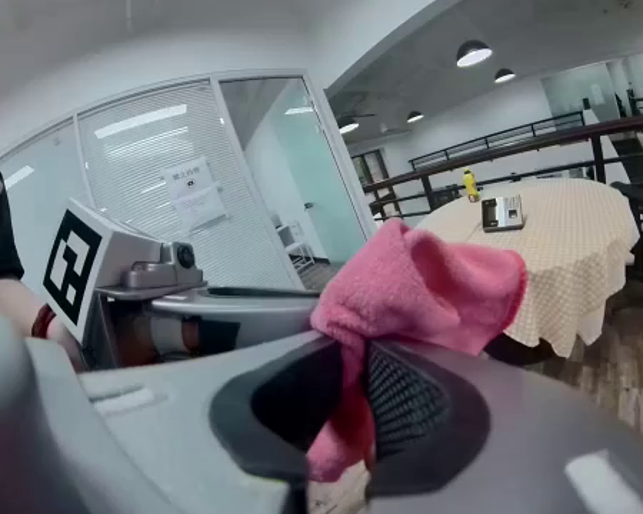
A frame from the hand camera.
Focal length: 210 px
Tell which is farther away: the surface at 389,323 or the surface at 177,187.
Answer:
the surface at 177,187
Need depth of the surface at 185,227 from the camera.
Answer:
1.50 m
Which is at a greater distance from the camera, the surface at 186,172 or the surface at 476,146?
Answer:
the surface at 476,146
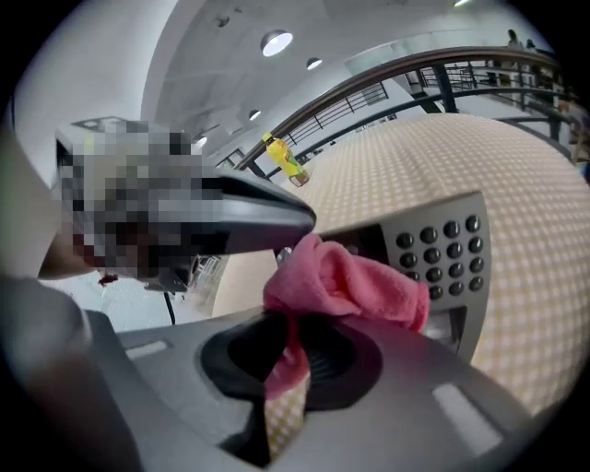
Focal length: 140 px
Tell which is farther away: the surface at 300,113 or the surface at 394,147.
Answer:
the surface at 300,113
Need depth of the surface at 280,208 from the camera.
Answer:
0.09 m
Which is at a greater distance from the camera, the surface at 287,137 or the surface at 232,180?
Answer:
the surface at 287,137
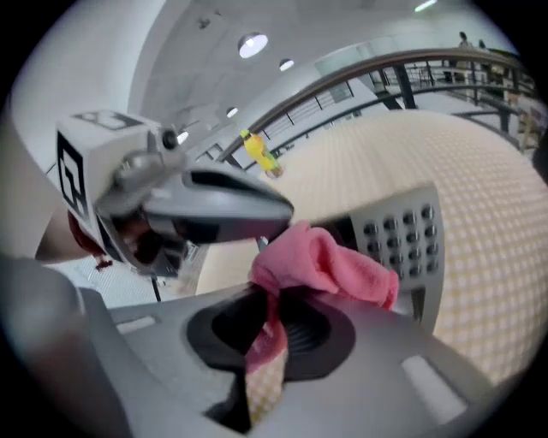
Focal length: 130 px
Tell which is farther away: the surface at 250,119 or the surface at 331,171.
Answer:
the surface at 250,119
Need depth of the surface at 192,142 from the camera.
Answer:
3.69 m
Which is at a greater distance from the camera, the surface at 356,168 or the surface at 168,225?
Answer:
the surface at 356,168
